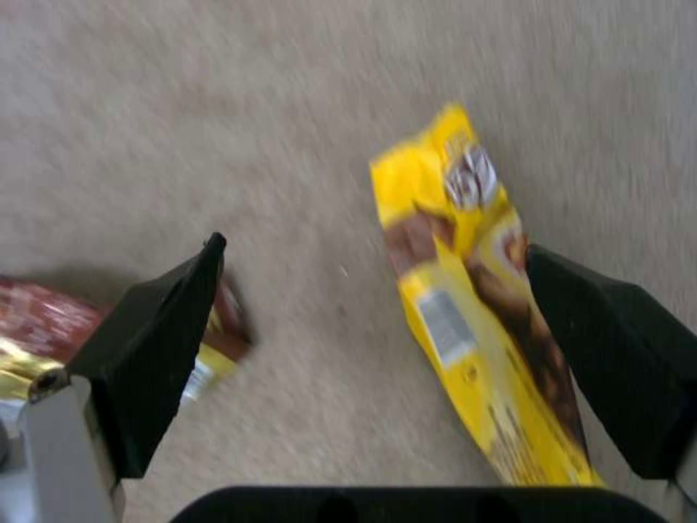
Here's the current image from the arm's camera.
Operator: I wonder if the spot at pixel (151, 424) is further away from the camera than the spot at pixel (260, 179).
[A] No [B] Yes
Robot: [A]
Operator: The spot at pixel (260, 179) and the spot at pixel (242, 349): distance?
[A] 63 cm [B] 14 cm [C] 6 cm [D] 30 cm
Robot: [C]
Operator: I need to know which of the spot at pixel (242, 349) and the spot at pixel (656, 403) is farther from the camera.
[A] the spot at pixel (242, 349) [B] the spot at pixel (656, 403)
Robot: [A]
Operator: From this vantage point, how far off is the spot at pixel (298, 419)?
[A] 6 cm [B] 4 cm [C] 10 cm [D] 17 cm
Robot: [D]
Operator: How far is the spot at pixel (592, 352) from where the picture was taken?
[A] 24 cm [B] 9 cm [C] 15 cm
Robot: [B]
